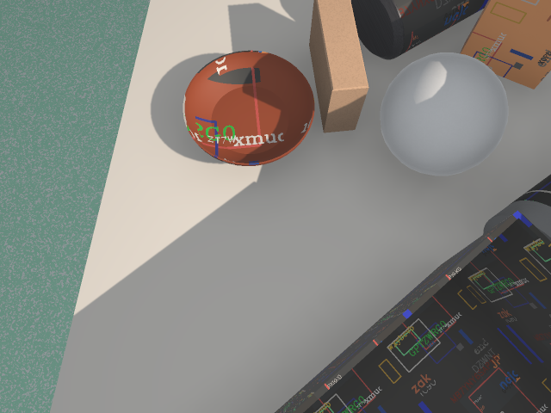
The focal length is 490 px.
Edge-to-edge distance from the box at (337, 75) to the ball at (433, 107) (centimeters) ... 1.1
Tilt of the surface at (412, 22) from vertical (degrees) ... 35
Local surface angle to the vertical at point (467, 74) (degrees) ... 81
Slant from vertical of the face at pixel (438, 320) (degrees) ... 90
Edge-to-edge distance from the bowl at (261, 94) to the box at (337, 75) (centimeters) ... 0.6
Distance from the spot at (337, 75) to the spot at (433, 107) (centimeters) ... 5.7
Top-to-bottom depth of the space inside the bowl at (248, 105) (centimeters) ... 1.7
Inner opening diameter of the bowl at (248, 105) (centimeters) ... 8.0
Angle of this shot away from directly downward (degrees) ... 20
